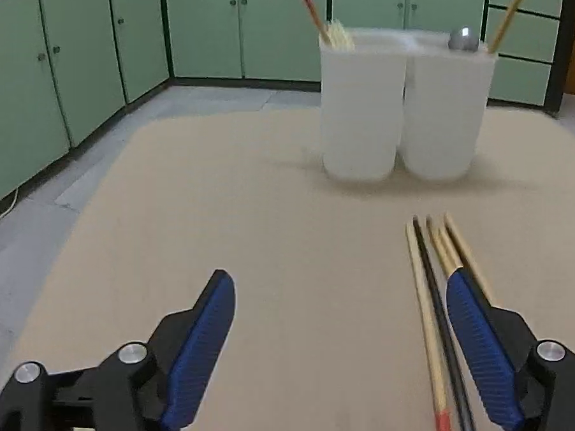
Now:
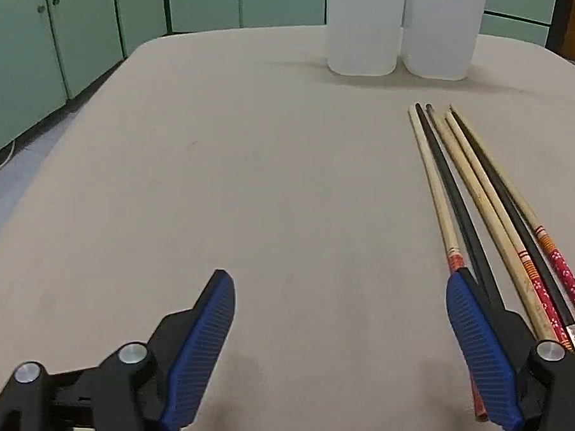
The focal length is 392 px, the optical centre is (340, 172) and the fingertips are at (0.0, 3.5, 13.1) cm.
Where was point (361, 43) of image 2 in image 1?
[359, 148]
